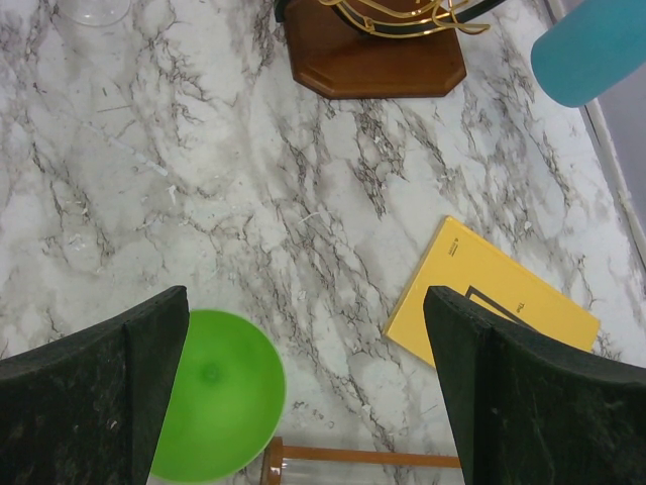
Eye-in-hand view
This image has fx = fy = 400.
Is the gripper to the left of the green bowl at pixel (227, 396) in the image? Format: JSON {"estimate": false}
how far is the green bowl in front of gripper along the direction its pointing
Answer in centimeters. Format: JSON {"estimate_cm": 1.3}
